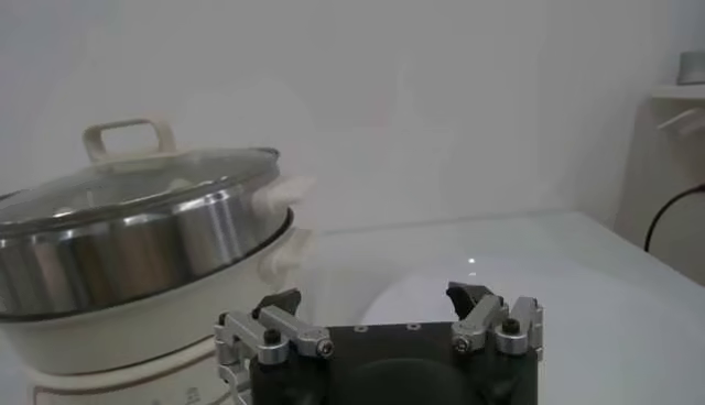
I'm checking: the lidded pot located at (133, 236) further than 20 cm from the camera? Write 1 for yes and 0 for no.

1

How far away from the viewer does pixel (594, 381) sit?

31.3 cm.

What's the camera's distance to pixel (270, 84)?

69.1 cm.

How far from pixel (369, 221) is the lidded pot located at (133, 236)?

53.6 cm.

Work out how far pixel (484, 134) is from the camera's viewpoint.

67.8 cm.

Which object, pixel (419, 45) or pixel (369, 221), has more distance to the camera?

Pixel (369, 221).

